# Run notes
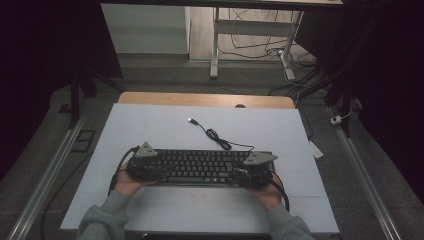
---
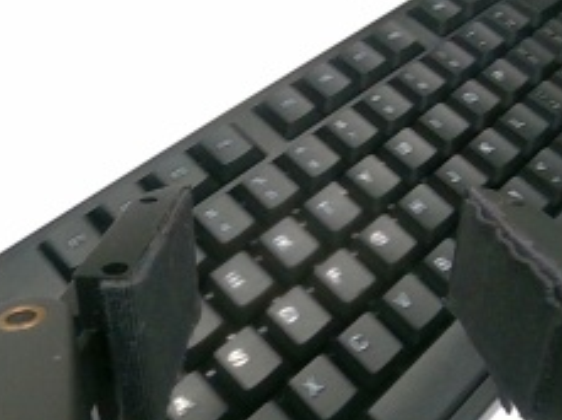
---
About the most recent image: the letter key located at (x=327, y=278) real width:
1.5 cm
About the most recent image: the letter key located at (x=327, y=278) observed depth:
15.6 cm
